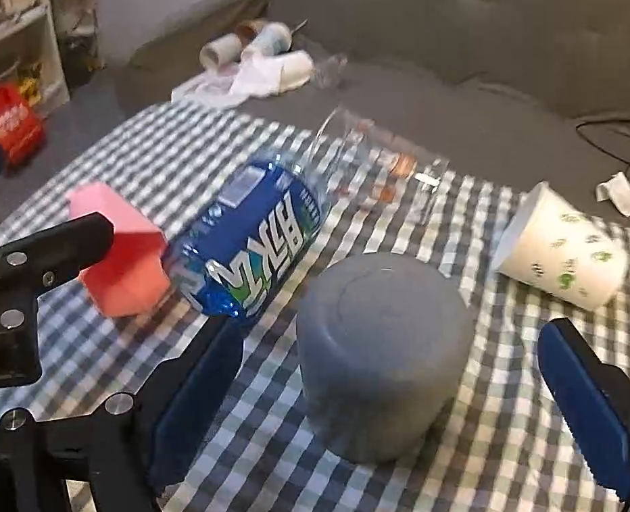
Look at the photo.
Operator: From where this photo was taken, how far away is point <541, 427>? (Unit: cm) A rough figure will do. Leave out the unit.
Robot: 21
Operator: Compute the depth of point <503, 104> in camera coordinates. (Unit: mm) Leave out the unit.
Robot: 872
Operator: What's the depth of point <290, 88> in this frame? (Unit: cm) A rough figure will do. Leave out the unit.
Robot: 91
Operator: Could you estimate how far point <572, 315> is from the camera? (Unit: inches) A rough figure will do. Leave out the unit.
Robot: 10
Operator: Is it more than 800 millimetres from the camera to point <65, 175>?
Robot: no
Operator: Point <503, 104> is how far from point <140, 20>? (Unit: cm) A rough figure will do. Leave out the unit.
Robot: 156
